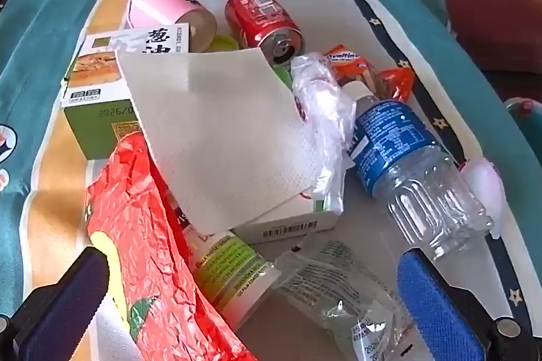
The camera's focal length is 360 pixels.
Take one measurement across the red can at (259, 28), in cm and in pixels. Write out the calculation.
Actual size ≈ 5.6 cm
Opposite edges: (240, 44), (285, 9)
Size in the image = √((285 − 240)² + (44 − 9)²) = 57 px
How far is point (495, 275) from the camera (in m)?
0.22
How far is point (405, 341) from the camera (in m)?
0.20
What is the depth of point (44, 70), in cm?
35.0
